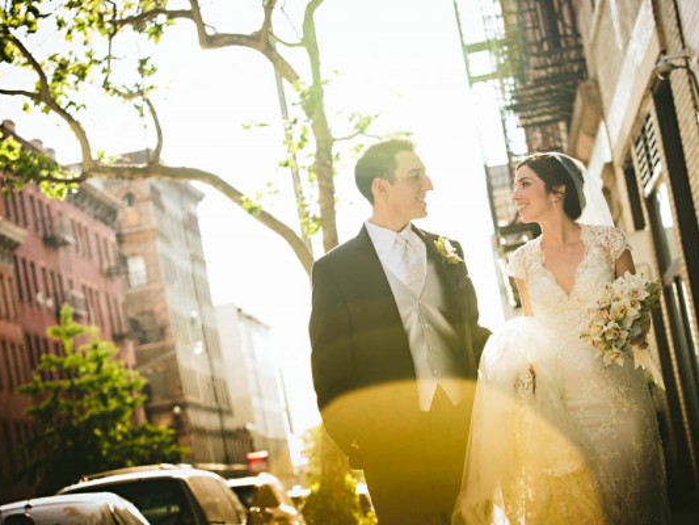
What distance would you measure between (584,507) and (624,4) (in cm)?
1200

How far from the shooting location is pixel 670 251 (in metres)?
19.0

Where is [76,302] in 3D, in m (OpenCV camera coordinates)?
(-14.14, 2.07, 79.88)

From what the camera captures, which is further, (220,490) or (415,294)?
(220,490)

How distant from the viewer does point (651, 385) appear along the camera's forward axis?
26.1 feet

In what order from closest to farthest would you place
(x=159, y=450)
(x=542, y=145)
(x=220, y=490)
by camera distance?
1. (x=220, y=490)
2. (x=542, y=145)
3. (x=159, y=450)

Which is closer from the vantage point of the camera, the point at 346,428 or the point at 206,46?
the point at 346,428

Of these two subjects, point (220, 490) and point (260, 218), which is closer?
point (220, 490)

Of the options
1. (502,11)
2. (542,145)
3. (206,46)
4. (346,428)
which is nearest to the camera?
(346,428)

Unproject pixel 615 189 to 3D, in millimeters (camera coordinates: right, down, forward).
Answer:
(4004, -1095, 23106)

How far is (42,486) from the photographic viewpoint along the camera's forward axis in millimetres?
55664

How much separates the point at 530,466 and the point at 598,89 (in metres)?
16.1

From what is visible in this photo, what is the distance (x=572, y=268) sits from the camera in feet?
23.9

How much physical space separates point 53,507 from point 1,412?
52.3 meters

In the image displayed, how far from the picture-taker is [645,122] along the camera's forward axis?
18.3 metres

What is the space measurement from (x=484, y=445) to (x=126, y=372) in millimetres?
53756

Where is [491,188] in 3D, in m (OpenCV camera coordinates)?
(2.91, -1.52, 31.60)

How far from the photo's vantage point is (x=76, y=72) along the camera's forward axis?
68.2 ft

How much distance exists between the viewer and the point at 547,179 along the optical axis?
24.0ft

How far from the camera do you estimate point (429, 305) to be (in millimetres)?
6583

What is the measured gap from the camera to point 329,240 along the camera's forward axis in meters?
19.6

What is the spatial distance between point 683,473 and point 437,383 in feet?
48.0

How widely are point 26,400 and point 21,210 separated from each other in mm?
10528
